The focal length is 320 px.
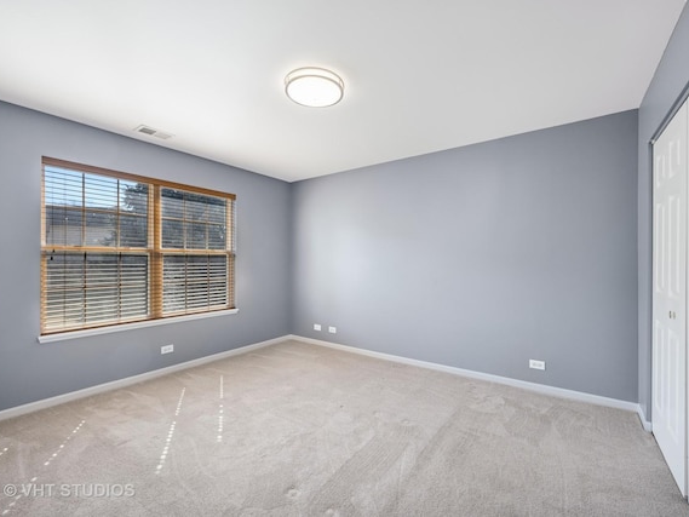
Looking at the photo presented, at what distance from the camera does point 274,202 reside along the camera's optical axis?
5.21m

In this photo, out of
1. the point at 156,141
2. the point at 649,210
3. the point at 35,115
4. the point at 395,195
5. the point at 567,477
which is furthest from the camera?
the point at 395,195

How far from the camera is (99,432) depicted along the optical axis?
253 cm

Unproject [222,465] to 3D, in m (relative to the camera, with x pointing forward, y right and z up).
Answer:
(2.14, -0.81, -1.37)

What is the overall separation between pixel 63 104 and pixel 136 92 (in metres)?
0.81

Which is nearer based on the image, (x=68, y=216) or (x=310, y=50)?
(x=310, y=50)

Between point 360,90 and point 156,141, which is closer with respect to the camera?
point 360,90

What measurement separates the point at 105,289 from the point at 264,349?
2.21 meters

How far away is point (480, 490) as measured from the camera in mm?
1875

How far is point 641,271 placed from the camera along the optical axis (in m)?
2.66

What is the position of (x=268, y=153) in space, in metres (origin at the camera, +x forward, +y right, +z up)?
(4.02, -0.95, 1.31)

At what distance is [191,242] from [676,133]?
183 inches

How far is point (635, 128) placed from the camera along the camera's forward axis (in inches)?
110

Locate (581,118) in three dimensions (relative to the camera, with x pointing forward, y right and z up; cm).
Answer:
(300, 225, 133)

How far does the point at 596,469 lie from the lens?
6.69ft

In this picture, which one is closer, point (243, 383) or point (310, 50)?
point (310, 50)

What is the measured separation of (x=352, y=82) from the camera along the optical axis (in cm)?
244

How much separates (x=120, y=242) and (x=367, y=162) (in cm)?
313

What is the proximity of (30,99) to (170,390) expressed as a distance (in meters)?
2.90

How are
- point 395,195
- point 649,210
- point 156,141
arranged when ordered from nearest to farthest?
point 649,210
point 156,141
point 395,195

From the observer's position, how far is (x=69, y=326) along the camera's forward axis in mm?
3192

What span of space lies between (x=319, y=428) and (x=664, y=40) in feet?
11.6

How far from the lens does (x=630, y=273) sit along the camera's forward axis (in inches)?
111
